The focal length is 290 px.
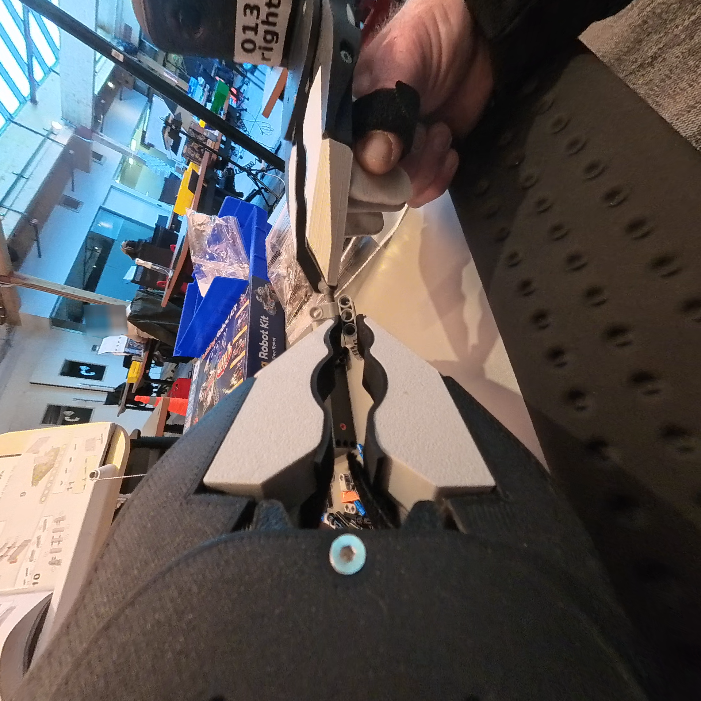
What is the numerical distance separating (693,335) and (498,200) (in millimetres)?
124

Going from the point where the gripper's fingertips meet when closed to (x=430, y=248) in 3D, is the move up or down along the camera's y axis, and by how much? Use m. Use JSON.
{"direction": "up", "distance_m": 0.072}

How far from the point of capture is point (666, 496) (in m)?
0.106

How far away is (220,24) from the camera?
160mm

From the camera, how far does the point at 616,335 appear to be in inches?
5.02

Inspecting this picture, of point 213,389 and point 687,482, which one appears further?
point 213,389

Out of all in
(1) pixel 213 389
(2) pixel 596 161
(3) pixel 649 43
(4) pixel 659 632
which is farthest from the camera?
(3) pixel 649 43

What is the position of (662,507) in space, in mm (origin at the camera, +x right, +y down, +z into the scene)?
(112, 56, 106)

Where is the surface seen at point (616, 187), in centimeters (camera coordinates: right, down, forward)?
(12.7, -7.8, 14.0)

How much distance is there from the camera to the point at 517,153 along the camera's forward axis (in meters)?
0.185

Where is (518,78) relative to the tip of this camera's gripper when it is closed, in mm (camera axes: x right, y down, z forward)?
(109, -160, 39)

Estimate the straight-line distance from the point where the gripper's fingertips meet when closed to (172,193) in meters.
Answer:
4.331

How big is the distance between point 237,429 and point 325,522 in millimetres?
229

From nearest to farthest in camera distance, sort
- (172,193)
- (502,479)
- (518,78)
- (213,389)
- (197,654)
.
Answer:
(197,654)
(502,479)
(518,78)
(213,389)
(172,193)

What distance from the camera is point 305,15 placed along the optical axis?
0.510ft

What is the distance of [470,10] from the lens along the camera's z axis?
0.517ft

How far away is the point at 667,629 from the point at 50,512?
1.811 ft

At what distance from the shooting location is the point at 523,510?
59 mm

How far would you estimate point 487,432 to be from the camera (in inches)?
2.98

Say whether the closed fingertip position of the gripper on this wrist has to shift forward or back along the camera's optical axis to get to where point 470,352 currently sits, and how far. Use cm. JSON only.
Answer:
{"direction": "forward", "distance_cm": 4.9}

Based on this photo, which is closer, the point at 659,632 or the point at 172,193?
the point at 659,632

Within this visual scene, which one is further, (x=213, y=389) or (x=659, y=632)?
(x=213, y=389)

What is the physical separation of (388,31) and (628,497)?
24.5cm

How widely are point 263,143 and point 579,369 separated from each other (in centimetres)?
444.7

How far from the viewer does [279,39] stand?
178mm

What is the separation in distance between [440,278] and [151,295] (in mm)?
4112

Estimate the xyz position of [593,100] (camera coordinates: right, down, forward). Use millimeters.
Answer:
(130, -134, 158)
